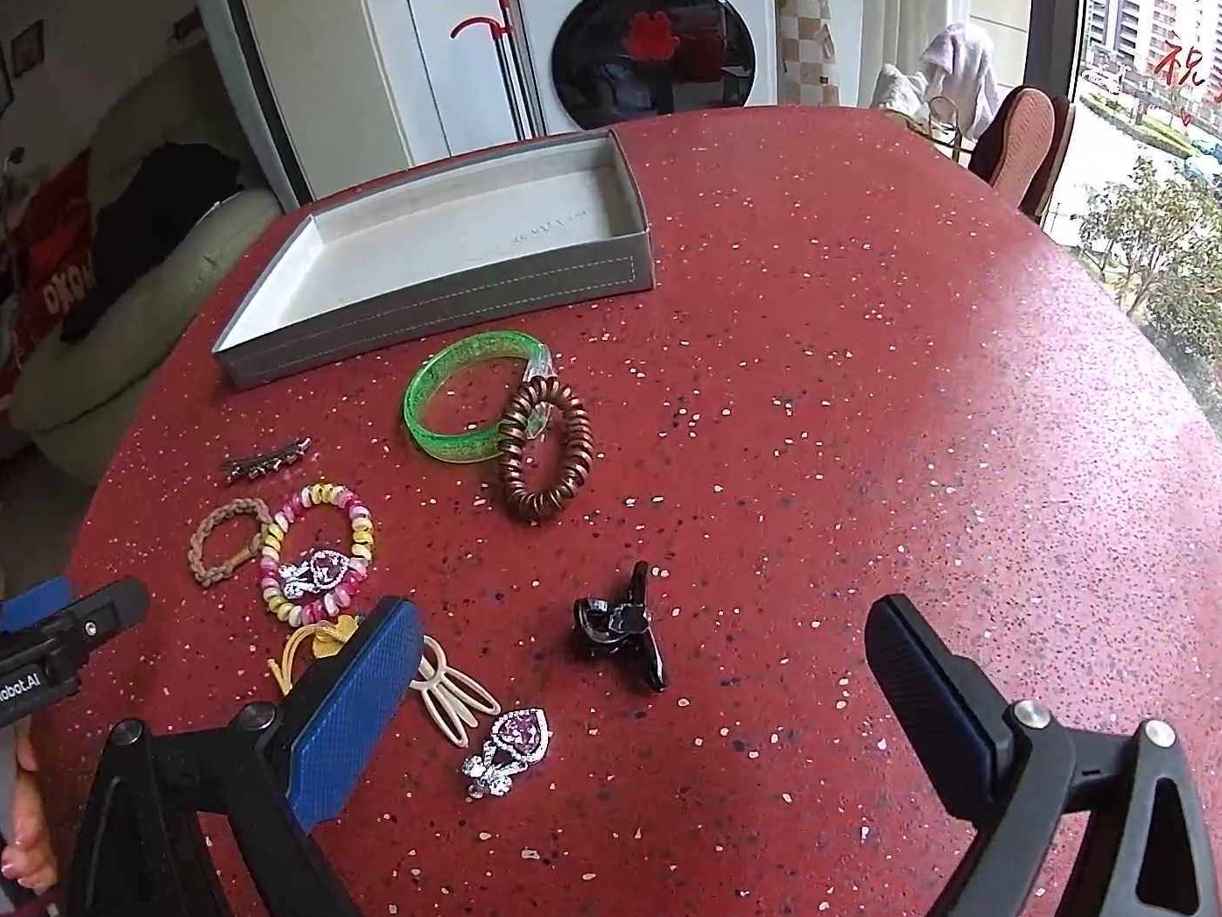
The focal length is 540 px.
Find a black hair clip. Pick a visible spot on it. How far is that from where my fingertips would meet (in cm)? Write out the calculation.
Where the fingertips would meet: at (646, 598), depth: about 12.9 cm
Black hair clip: at (605, 627), depth: about 16.1 cm
Ahead = object depth - fingertip depth = 16.1 - 12.9 = 3.2 cm
Right of the fingertips: about -1.2 cm
Down from the fingertips: about 1.9 cm
Distance = sqrt(ahead^2 + right^2 + down^2) = sqrt(3.2^2 + (-1.2)^2 + 1.9^2) = 3.9 cm
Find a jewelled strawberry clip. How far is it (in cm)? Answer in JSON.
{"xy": [517, 742], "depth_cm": 14.3}
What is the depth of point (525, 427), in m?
0.209
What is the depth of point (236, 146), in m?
0.959
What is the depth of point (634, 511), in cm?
20.2
